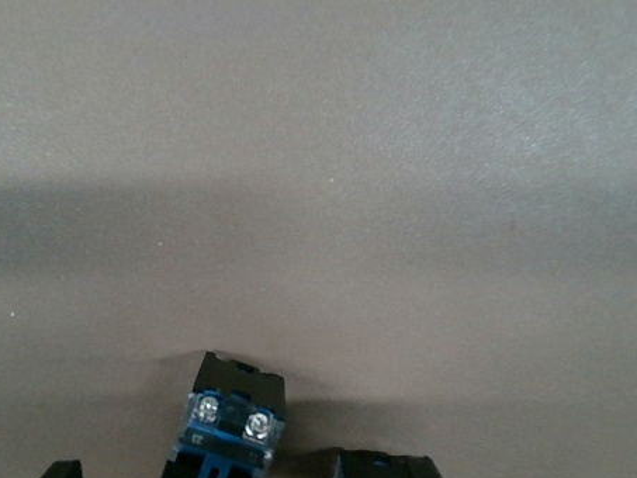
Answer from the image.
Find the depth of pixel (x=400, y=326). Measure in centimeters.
About 18.7 centimeters from the camera.
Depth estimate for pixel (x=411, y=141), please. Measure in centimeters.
I'd estimate 18.0 centimeters.
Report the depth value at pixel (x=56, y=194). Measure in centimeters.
17.4 centimeters from the camera.
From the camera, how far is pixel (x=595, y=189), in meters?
It's 0.186 meters away.
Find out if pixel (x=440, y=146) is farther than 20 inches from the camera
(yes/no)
No.
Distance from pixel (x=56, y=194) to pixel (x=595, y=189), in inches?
About 7.0 inches.
